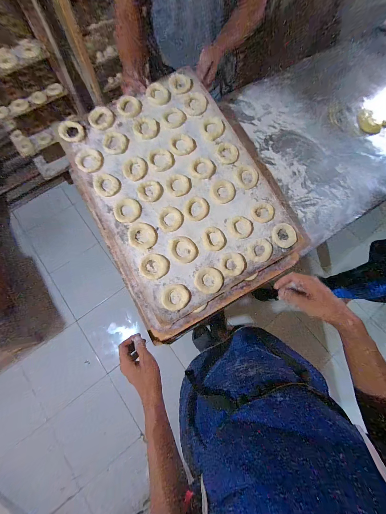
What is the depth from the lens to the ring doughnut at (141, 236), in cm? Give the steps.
Edge pixels: (128, 236), (157, 236)
Actual size parallel to the image plane ≈ 7.3 cm
Apparent size = 157 − 128 = 29 px
Focal length ≈ 210 px
Distance from the camera = focal length × actual size ÷ apparent size = 210 × 7.3 ÷ 29 = 52.9 cm
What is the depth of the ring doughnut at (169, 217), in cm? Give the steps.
Edge pixels: (171, 206), (171, 232)
Actual size parallel to the image plane ≈ 6.3 cm
Apparent size = 232 − 206 = 26 px
Distance from the camera = focal length × actual size ÷ apparent size = 210 × 6.3 ÷ 26 = 50.9 cm
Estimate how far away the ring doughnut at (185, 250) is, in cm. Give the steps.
Edge pixels: (170, 250), (198, 250)
Actual size parallel to the image plane ≈ 6.9 cm
Apparent size = 198 − 170 = 28 px
Distance from the camera = focal length × actual size ÷ apparent size = 210 × 6.9 ÷ 28 = 51.8 cm
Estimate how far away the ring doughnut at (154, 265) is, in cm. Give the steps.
Edge pixels: (139, 266), (169, 266)
Actual size parallel to the image plane ≈ 7.3 cm
Apparent size = 169 − 139 = 30 px
Distance from the camera = focal length × actual size ÷ apparent size = 210 × 7.3 ÷ 30 = 51.1 cm
